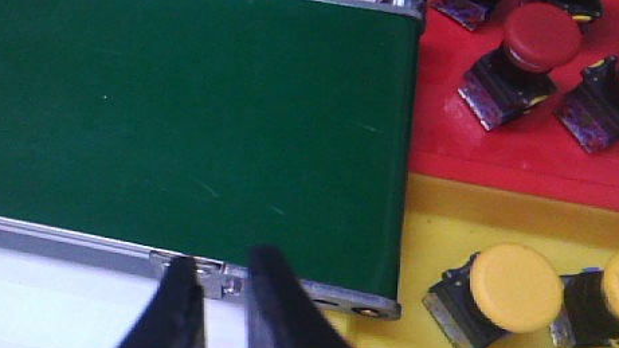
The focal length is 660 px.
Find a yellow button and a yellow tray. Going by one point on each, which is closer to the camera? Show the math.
Yellow button: pixel (516, 289), depth ≈ 28.3 cm
Yellow tray: pixel (454, 219), depth ≈ 37.1 cm
Compare the depths: 28.3 < 37.1
Answer: yellow button
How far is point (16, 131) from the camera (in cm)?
32.2
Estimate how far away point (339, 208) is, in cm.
30.5
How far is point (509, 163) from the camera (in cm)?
38.3
